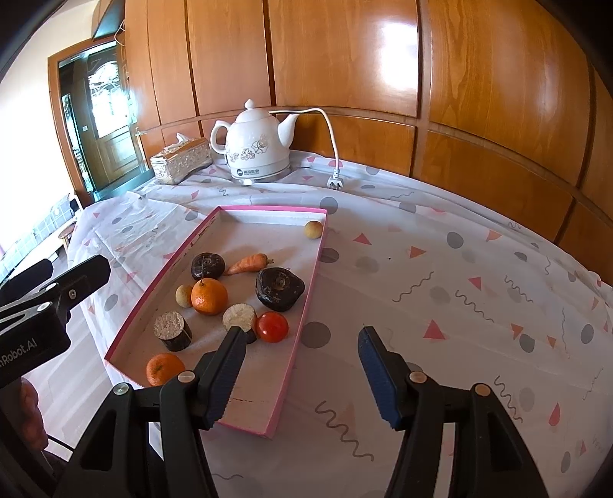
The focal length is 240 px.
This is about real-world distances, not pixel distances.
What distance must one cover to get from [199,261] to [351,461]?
0.272 m

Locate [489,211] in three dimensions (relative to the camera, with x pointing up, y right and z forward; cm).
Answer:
(11.6, 38.9, 36.3)

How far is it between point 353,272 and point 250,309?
0.140 meters

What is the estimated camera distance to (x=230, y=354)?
91 millimetres

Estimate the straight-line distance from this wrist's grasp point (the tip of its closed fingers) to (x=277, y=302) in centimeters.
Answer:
10.5

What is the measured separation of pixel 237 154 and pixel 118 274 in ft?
1.147

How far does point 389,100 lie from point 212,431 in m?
0.589

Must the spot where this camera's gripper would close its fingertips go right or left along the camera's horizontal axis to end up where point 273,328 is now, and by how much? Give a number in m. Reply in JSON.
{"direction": "left", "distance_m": 0.026}

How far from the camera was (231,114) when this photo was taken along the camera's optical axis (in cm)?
62.3

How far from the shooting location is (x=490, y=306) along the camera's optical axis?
0.781 ft

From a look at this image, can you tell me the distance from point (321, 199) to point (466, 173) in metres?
0.315

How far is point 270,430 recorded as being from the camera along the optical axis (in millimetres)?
142

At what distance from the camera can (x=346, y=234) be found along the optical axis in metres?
0.348

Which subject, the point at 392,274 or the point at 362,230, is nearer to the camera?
the point at 392,274

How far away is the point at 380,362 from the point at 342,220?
1.031ft

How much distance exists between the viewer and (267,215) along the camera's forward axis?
36.7 cm

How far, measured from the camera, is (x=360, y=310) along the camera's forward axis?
25.0cm

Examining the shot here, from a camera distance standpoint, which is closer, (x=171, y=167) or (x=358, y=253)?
(x=358, y=253)

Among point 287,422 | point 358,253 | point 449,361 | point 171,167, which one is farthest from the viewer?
point 171,167

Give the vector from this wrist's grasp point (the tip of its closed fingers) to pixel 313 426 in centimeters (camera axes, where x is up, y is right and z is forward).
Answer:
(-9.4, 0.9, 3.2)

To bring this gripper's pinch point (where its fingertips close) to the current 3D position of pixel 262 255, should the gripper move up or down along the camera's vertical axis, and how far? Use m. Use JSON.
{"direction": "up", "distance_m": 0.051}

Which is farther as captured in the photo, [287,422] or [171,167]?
[171,167]

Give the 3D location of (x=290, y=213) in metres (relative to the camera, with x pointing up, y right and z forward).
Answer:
(0.083, -0.016, 0.356)

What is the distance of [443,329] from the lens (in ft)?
0.733

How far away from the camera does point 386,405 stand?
0.227ft

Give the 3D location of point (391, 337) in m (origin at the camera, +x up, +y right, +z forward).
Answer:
(-0.072, 0.093, 0.223)

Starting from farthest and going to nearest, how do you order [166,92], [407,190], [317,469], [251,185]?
[166,92] > [251,185] > [407,190] > [317,469]
